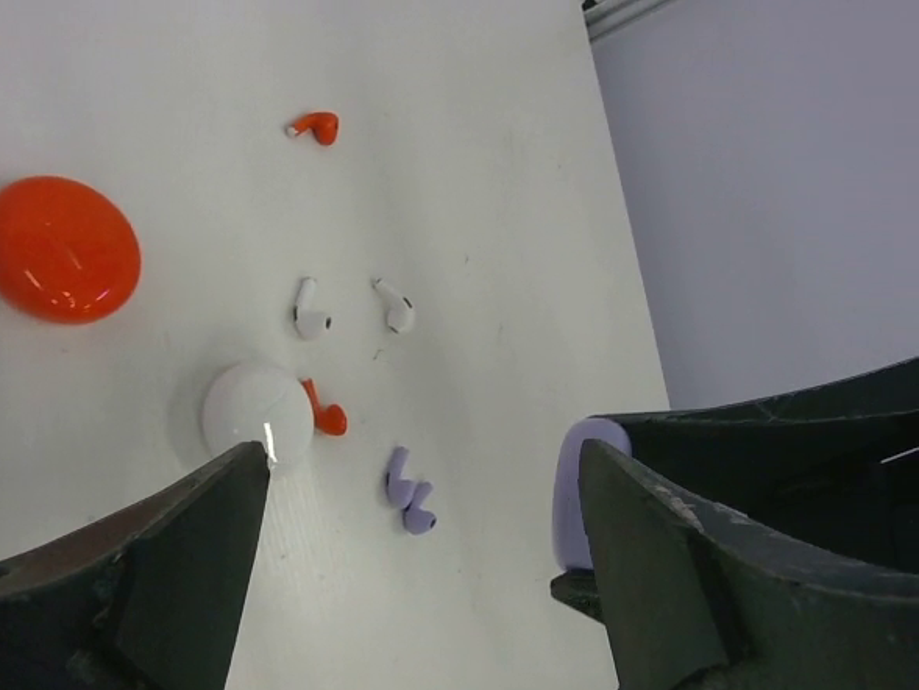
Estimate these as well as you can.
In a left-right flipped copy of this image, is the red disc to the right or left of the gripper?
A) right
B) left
A)
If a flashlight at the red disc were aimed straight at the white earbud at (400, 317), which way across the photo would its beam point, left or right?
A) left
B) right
B)
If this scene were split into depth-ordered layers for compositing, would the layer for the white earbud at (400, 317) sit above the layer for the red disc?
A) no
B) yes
A)
